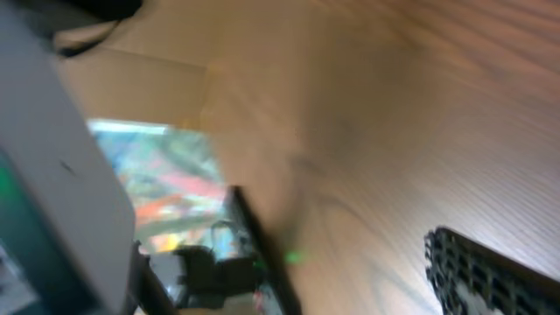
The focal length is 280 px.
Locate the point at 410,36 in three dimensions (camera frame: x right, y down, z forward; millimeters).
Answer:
(133, -119, 281)

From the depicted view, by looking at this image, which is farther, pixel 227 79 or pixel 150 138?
pixel 150 138

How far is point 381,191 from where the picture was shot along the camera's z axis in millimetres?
307

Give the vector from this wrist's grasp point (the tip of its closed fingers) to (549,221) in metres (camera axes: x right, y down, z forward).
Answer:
(0.182, 0.009, 0.093)

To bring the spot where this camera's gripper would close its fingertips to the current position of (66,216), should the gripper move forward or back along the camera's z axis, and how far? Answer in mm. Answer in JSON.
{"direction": "back", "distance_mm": 44}

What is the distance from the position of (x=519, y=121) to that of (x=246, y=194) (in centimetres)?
48.5

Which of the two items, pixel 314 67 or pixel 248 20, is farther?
pixel 248 20

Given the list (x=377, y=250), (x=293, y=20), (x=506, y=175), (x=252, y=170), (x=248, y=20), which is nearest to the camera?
(x=506, y=175)

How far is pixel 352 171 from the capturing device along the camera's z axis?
0.34 meters

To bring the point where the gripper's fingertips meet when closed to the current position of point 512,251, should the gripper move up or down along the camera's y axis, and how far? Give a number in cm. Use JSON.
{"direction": "down", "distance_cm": 3.5}

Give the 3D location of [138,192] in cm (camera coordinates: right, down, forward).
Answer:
(-48.7, 12.6, 99.3)

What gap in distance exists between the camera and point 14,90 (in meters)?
0.06

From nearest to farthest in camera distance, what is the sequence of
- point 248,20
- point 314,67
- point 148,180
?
point 314,67
point 248,20
point 148,180

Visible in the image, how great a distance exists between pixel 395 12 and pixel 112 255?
33.4cm

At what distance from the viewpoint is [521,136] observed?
0.20m

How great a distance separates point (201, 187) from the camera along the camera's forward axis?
3.609ft

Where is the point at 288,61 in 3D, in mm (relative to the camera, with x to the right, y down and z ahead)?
(18, -160, 480)

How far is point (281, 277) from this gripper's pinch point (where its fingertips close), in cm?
40.8

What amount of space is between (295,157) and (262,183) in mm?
124

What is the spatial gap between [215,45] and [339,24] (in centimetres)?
51.1

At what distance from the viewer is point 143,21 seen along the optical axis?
2.290ft

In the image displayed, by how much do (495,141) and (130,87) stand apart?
2.666ft

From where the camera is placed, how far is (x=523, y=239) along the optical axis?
0.655 ft

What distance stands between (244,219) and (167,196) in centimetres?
60.5

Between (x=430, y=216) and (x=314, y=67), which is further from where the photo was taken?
(x=314, y=67)

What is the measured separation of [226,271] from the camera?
0.46m

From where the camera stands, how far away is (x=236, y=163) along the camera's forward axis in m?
0.66
